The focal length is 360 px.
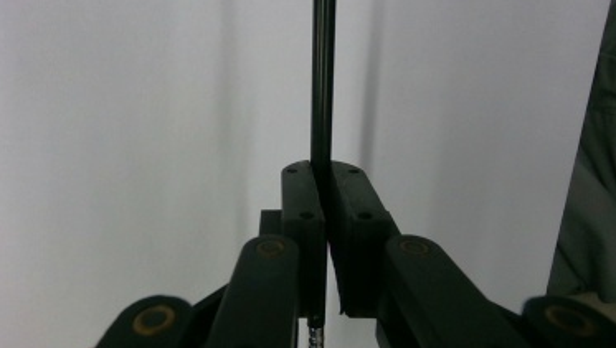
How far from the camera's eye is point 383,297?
72 millimetres

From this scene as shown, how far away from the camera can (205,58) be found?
6.75 inches

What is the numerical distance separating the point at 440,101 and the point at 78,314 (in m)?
0.228

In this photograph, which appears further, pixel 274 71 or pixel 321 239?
pixel 274 71

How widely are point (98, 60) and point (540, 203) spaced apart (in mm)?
233

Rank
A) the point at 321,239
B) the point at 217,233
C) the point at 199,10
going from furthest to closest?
the point at 217,233
the point at 199,10
the point at 321,239

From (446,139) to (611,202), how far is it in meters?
0.129

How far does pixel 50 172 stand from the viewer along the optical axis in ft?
0.601

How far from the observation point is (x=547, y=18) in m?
0.167

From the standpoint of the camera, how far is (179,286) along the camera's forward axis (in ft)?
0.639

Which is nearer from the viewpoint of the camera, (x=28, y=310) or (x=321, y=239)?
(x=321, y=239)

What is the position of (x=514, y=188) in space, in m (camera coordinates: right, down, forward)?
(0.103, 0.007, 0.183)

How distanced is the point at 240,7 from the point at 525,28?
13.4cm

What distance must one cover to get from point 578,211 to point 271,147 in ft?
0.647

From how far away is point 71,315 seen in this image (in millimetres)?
199

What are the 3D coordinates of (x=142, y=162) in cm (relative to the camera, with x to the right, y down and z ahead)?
(-8.6, -0.6, 18.2)

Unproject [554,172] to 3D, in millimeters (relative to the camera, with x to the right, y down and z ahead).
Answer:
(121, -1, 181)

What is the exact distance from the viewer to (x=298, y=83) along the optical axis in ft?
0.570

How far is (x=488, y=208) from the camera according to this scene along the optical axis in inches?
7.30

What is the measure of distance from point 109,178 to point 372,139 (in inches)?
5.43

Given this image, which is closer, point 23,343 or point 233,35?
point 233,35

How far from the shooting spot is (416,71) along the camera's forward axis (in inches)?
6.79

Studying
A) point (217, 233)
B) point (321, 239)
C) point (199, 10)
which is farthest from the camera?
point (217, 233)
